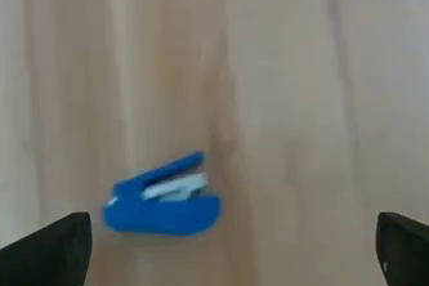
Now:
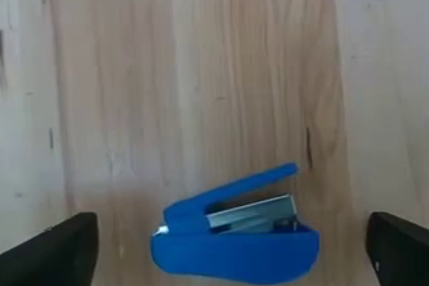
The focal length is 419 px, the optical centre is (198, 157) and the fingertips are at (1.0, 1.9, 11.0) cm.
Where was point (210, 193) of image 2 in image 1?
[146, 174]
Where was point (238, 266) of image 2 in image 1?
[166, 223]
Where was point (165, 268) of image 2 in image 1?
[114, 227]
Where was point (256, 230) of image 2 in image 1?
[178, 198]
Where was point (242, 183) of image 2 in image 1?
[169, 166]
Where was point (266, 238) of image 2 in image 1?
[185, 204]
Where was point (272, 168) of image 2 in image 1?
[189, 155]
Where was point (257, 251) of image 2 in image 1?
[179, 213]
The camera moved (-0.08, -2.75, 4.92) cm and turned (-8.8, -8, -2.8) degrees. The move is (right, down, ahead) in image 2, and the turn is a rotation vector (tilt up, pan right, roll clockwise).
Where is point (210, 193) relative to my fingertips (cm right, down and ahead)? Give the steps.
In image 1: (146, 174)
Lens distortion: small
With the camera's turn undone = (146, 174) rotated by (8.8, 8, 2.8) degrees = (206, 108)
Parallax in y = 108 − 193 = -85 px
Pixels from centre = 108 − 157 = -49 px
Depth = (focal length × move down − pixels from centre × move ahead) ÷ parallax = (419 × (-2.75) − (-49) × 4.92) ÷ (-85) = (-1152.25 − (-241.08)) ÷ (-85) = -911.17 ÷ (-85) = 10.7 cm
Right of the camera = (x − centre x) × depth ÷ focal length = (210 − 198) × 10.7 ÷ 419 = 0.3 cm
Down from the camera = (y − centre y) × depth ÷ focal length = (193 − 157) × 10.7 ÷ 419 = 0.9 cm
From the fingertips = (right, down, depth) − fingertips = (0.3, 0.9, 10.7) − (1.0, 1.9, 11.0) = (-0.7, -1.0, -0.3) cm
Between the fingers? maybe
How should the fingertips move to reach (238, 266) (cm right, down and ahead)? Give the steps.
In image 1: (166, 223)
Lens distortion: small
With the camera's turn undone = (166, 223) rotated by (8.8, 8, 2.8) degrees = (223, 158)
Parallax in y = 158 − 266 = -108 px
Pixels from centre = 158 − 157 = 1 px
Depth = (focal length × move down − pixels from centre × move ahead) ÷ parallax = (419 × (-2.75) − 1 × 4.92) ÷ (-108) = (-1152.25 − 4.92) ÷ (-108) = -1157.17 ÷ (-108) = 10.7 cm
Right of the camera = (x − centre x) × depth ÷ focal length = (238 − 198) × 10.7 ÷ 419 = 1.0 cm
Down from the camera = (y − centre y) × depth ÷ focal length = (266 − 157) × 10.7 ÷ 419 = 2.8 cm
From the fingertips = (right, down, depth) − fingertips = (1.0, 2.8, 10.7) − (1.0, 1.9, 11.0) = (0.0, 0.9, -0.3) cm
Between the fingers? yes
